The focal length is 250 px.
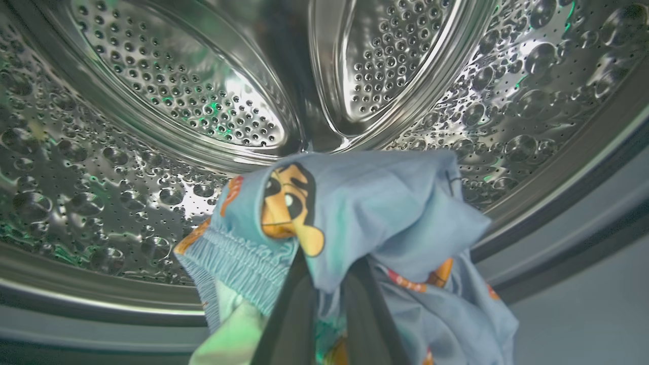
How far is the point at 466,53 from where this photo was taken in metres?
0.28

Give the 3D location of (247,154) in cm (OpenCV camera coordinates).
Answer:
(-11.4, -5.9, 36.9)

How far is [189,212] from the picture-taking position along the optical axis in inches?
11.36

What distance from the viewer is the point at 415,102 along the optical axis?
33.5 centimetres

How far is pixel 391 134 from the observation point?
0.36 m

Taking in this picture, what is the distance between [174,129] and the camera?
329 millimetres

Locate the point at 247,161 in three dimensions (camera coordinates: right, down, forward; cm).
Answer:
(-11.5, -4.7, 37.0)

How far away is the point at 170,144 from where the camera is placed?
0.33 meters

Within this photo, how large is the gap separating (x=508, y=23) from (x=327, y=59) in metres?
0.18

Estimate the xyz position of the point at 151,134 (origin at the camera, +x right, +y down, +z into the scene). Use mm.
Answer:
(-225, -78, 319)

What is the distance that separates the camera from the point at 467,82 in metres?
0.27

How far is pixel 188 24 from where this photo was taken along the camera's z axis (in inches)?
10.30

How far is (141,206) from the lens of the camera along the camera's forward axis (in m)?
0.26
